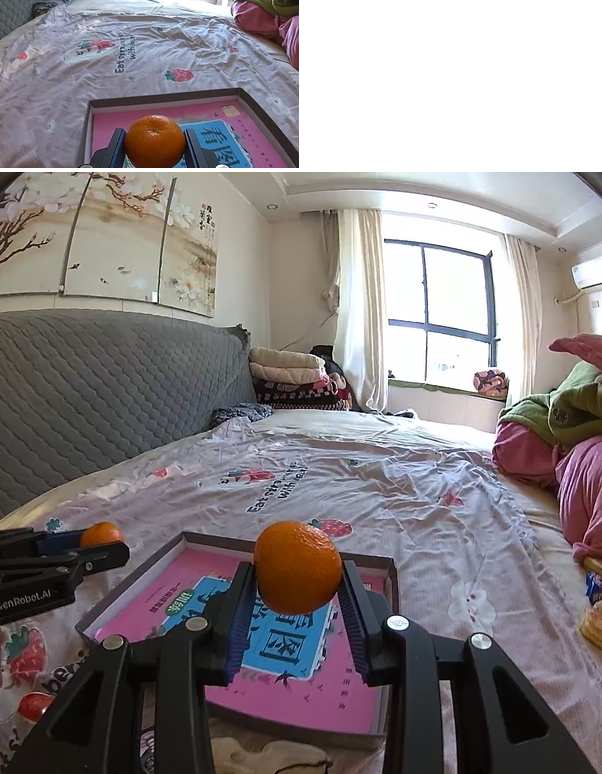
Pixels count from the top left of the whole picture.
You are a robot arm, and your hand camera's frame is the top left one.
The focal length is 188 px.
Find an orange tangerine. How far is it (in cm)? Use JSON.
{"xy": [155, 143], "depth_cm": 10.1}
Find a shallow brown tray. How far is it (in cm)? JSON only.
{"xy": [267, 122], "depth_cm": 29.1}
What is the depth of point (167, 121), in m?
0.11
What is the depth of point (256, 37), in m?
0.82
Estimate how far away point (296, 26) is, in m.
0.58
